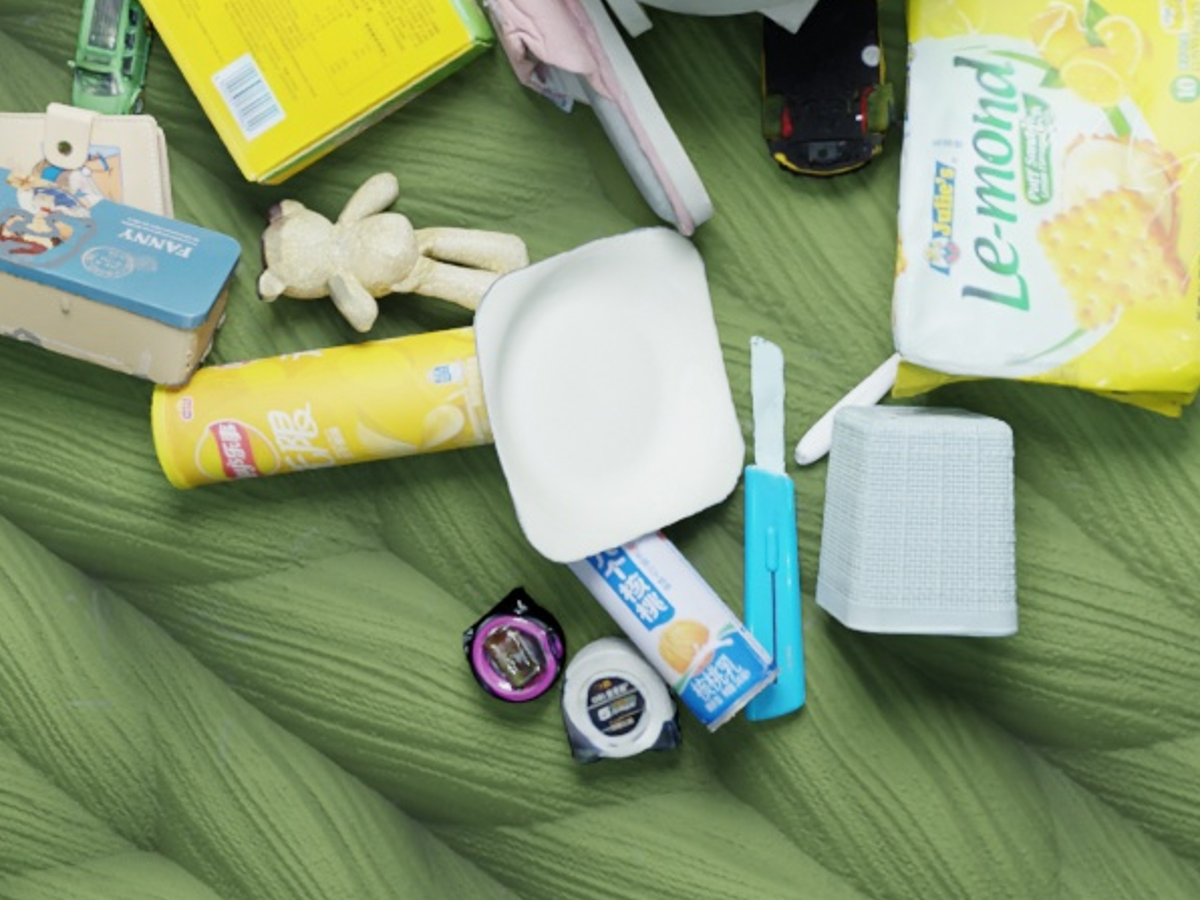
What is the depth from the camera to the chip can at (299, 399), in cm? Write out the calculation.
Edge pixels: (152, 433), (482, 384)
Physical size across the view: about 19.3 cm
Size in pixels = sqrt((482 - 152)^2 + (433 - 384)^2) = 334 px
Focal length: about 1850 px
Distance = focal length * physical size / size in pixels = 1850 * 19.3 / 334 = 106.9 cm
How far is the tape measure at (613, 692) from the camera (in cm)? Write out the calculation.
Edge pixels: (620, 637), (620, 759)
Physical size across the view: about 7.0 cm
Size in pixels = 759 - 637 = 122 px
Distance = focal length * physical size / size in pixels = 1850 * 7.0 / 122 = 106.1 cm
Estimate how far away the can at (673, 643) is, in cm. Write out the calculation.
Edge pixels: (610, 548), (746, 706)
Physical size across the view: about 11.7 cm
Size in pixels = sqrt((746 - 610)^2 + (706 - 548)^2) = 208 px
Distance = focal length * physical size / size in pixels = 1850 * 11.7 / 208 = 104.1 cm
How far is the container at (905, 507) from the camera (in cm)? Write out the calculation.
Edge pixels: (915, 405), (915, 634)
Physical size across the view: about 12.3 cm
Size in pixels = 634 - 405 = 229 px
Distance = focal length * physical size / size in pixels = 1850 * 12.3 / 229 = 99.4 cm
